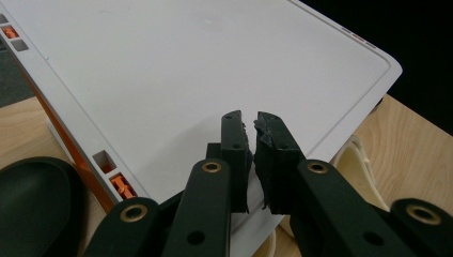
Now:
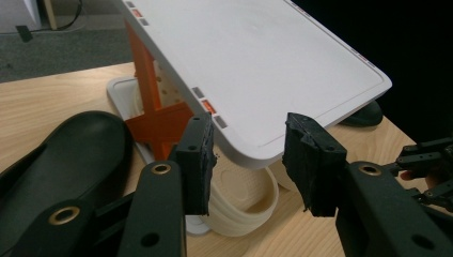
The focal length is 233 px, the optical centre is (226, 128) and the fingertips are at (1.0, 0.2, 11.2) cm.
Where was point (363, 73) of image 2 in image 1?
[364, 59]
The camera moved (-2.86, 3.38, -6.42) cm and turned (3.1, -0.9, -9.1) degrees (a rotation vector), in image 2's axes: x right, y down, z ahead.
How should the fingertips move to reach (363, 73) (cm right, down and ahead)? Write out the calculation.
In image 1: (364, 59)
Lens distortion: small
Without the rotation = (364, 59) rotated by (-3.1, 0.9, 9.1) degrees = (375, 95)
Parallax in y = 95 - 73 = 22 px
Pixels from centre = 95 - 128 = -33 px
Depth = (focal length · move down - pixels from centre · move ahead) / parallax = (233 · 3.38 - (-33) · (-6.42)) / 22 = (787.54 - 211.86) / 22 = 575.68 / 22 = 26.2 cm
Right of the camera ≈ 15.6 cm
Down from the camera ≈ -6.3 cm
Offset = (right, down, depth) - fingertips = (15.6, -6.3, 26.2) - (1.0, 0.2, 11.2) = (14.6, -6.5, 15.0) cm
Between the fingers? no
